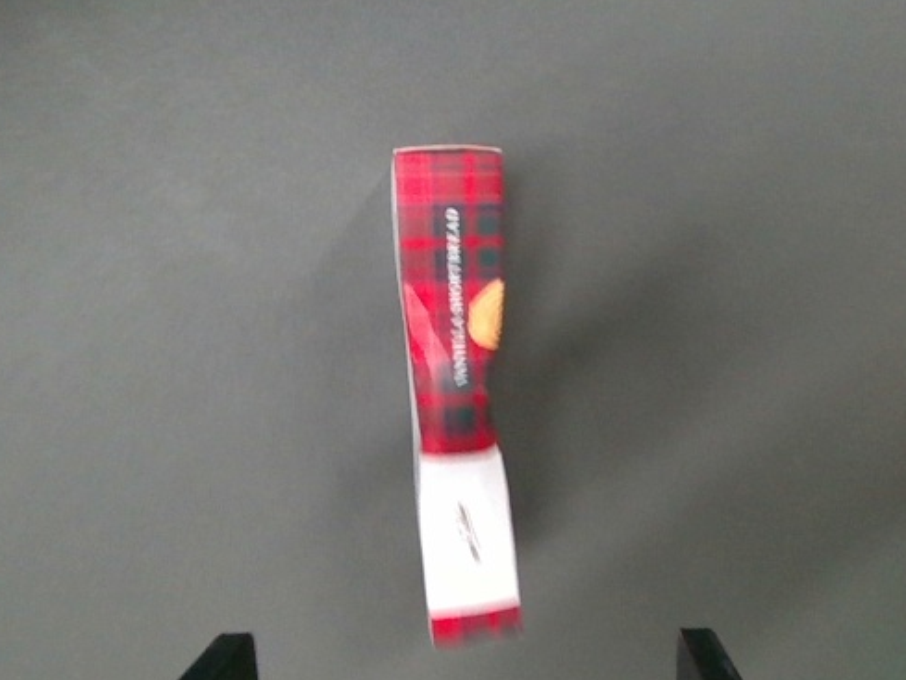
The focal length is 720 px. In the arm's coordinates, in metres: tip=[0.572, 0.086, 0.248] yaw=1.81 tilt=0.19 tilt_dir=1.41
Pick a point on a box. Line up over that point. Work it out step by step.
Box: at (454, 388)
Where the gripper would land: (424, 451)
Offset right in the picture: about 0.013 m
Offset up in the picture: about 0.027 m
Picture right, in the arm's axes = (cos(yaw), sin(yaw)) = (cos(1.81), sin(1.81)) = (-0.237, 0.972)
Picture up, in the arm's axes = (-sin(yaw), cos(yaw)) = (-0.972, -0.237)
Move = offset right * picture right + offset up * picture up = 0.013 * (-0.237, 0.972) + 0.027 * (-0.972, -0.237) = (-0.029, 0.006) m
Goal = tip + move = (0.572, 0.086) + (-0.029, 0.006) = (0.543, 0.092) m
Length of the move = sqrt((-0.029)^2 + 0.006^2) = 0.030 m
Lined up before the move (within 0.02 m)? 0.030 >= 0.02, so no
